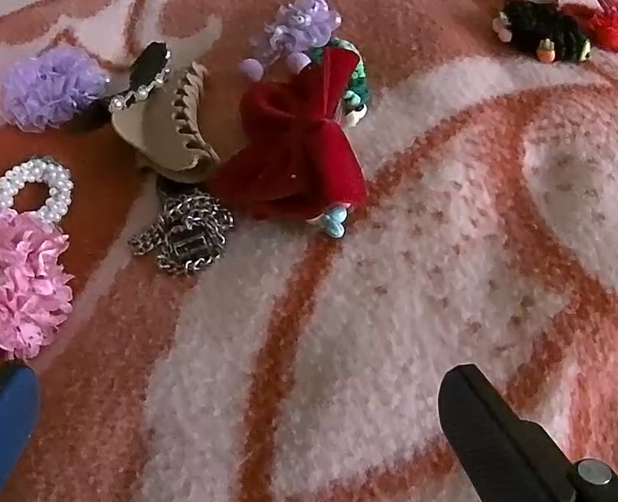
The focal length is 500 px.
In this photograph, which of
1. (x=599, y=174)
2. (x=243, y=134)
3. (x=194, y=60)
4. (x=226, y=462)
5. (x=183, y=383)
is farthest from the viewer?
(x=194, y=60)

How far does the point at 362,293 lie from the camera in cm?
20.8

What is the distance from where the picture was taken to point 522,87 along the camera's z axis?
0.942 feet

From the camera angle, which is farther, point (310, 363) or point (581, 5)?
point (581, 5)

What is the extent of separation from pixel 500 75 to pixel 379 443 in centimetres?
24.1

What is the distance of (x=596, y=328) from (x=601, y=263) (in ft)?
0.116

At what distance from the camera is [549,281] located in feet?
0.653

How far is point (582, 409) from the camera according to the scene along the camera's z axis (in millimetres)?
162

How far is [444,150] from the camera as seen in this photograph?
10.22 inches

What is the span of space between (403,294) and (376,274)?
0.61 inches

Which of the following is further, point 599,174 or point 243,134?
point 243,134

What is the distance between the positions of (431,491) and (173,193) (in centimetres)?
20.0

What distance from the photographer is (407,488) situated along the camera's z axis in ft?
0.509

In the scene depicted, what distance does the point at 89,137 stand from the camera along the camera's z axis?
0.317 metres

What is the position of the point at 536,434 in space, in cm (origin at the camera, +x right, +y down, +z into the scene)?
(4.4, 3.5, 8.4)

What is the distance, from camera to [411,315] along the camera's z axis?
0.198 metres

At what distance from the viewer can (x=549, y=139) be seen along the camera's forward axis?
10.36 inches

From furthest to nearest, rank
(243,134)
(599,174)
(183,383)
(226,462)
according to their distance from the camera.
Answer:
(243,134) > (599,174) > (183,383) > (226,462)

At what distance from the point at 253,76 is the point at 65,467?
0.261m

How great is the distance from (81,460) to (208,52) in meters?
0.308

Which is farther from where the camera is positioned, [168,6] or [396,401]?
[168,6]

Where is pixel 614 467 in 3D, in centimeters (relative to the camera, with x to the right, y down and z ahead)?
(11.7, 8.1, 14.9)

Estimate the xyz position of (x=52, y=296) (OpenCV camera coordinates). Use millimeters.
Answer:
(-125, 24, 223)
